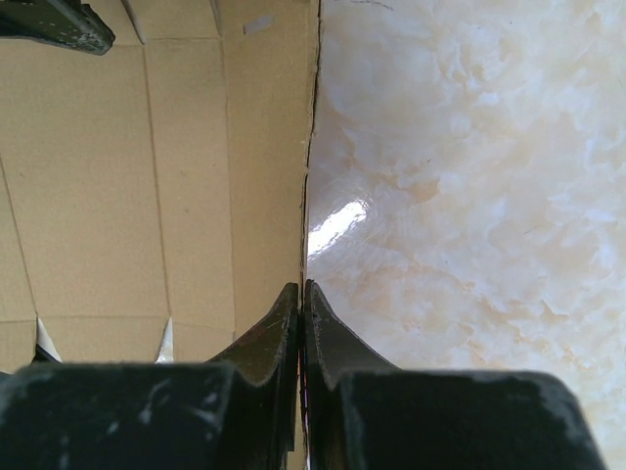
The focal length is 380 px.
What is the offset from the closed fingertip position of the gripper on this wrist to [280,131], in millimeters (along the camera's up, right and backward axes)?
(83, -16, -77)

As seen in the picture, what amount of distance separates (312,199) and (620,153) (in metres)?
0.20

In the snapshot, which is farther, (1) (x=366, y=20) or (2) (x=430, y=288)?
(2) (x=430, y=288)

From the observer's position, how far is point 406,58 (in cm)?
22.1

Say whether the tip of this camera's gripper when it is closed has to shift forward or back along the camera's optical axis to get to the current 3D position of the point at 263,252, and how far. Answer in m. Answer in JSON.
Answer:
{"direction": "forward", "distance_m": 0.100}

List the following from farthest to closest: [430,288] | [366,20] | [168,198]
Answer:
[430,288]
[168,198]
[366,20]

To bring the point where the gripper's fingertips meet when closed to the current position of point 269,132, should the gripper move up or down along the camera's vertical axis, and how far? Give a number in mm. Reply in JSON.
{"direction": "up", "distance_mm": 82}

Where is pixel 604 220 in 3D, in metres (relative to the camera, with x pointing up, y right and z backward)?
(0.012, 0.199, -0.259)

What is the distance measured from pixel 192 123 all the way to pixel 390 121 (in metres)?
0.12

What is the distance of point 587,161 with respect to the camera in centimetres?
24.5

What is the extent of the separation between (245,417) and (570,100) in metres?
0.28

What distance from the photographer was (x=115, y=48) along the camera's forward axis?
0.21m

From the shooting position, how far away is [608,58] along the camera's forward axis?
226mm

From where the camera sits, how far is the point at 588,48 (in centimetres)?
22.4

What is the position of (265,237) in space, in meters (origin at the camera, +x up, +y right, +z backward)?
(0.001, -0.030, -0.245)

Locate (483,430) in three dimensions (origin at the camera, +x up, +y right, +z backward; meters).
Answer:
(-0.015, 0.014, -0.031)

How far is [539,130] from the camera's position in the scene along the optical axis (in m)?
0.24

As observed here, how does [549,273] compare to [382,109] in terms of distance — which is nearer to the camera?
[382,109]

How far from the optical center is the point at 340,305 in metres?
0.27

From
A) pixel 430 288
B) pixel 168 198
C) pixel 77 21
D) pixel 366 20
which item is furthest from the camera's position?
pixel 430 288

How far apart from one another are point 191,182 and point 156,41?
7.9 centimetres

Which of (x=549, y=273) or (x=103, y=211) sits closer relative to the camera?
(x=103, y=211)

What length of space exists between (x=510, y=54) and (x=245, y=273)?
0.21 meters

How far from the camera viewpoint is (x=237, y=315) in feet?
0.86

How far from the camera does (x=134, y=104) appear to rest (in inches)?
8.56

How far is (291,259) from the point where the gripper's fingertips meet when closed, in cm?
10.4

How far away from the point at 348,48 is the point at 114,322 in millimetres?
233
